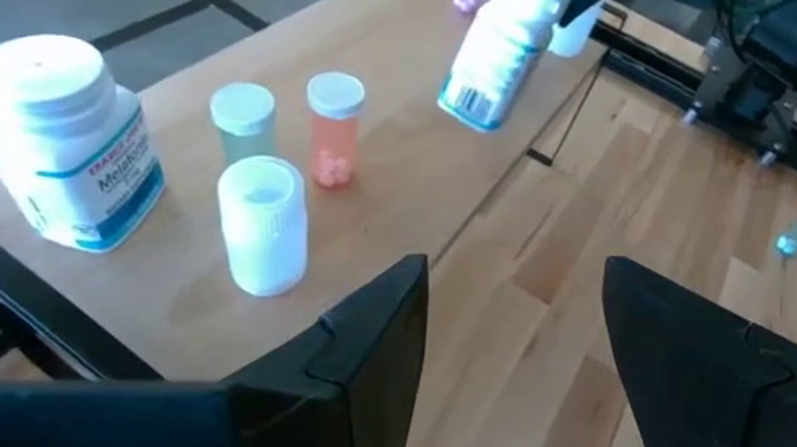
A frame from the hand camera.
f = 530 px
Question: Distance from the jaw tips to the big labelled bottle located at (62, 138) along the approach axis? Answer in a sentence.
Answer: Measured along the approach axis, the fingertips are short of the big labelled bottle located at (62, 138) by 0.087 meters.

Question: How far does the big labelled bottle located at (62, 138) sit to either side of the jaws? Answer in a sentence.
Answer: The horizontal offset in the image from the tool tip to the big labelled bottle located at (62, 138) is 0.162 meters left.

